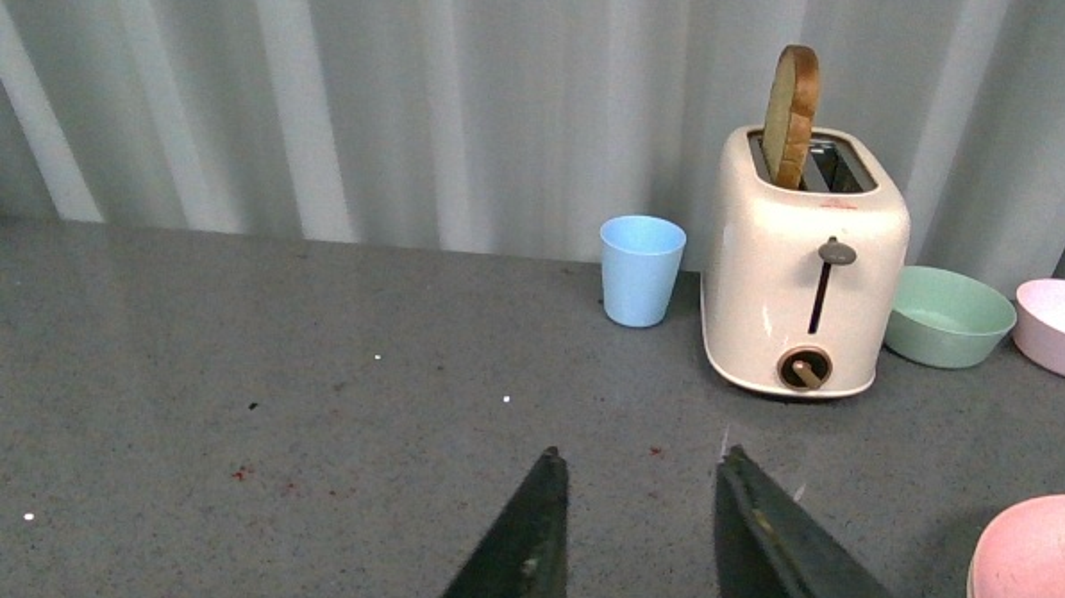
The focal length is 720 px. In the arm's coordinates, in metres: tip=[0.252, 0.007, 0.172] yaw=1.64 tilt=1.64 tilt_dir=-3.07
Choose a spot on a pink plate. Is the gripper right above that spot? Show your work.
Pink plate: pixel (1058, 561)
Spot straight below the gripper: below the image
Error right in the image ≈ 0.288 m
Error up in the image ≈ 0.232 m
Image right, in the arm's axes = (cos(yaw), sin(yaw)) = (cos(1.64), sin(1.64)) = (-0.069, 0.998)
Image up, in the arm's axes = (-sin(yaw), cos(yaw)) = (-0.998, -0.069)
Move = error right * image right + error up * image up = 0.288 * (-0.069, 0.998) + 0.232 * (-0.998, -0.069) = (-0.251, 0.271) m
New position = tip + move = (0.252, 0.007) + (-0.251, 0.271) = (0.001, 0.278) m
Distance to move = sqrt((-0.251)^2 + 0.271^2) = 0.369 m
Lined up (within 0.02 m)? 0.369 >= 0.02, so no
